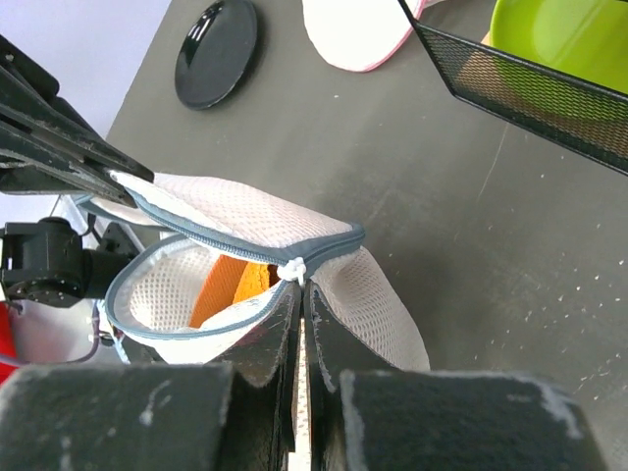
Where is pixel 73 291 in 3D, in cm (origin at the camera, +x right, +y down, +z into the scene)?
(-27.3, 6.0, 43.1)

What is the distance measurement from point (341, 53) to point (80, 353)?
0.548 m

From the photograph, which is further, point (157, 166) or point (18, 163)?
point (157, 166)

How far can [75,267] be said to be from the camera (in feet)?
1.387

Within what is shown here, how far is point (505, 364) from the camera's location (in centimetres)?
25.6

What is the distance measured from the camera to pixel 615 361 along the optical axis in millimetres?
223

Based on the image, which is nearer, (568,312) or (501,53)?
(501,53)

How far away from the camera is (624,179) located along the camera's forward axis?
23.5cm

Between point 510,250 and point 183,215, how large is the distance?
8.74 inches

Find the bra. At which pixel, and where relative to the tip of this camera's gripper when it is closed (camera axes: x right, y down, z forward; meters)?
[226, 285], offset (-0.041, 0.003, 0.045)

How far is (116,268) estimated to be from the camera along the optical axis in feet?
1.576

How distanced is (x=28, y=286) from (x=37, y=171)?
292mm

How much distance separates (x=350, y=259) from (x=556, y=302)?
155 mm

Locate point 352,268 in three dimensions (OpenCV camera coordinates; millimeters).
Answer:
(19, 14, 188)

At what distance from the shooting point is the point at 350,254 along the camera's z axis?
180mm

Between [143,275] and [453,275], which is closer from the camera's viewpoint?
[143,275]

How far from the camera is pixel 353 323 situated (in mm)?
169

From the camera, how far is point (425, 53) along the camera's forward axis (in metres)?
0.328

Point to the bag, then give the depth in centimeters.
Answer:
[378, 289], 19.3 centimeters
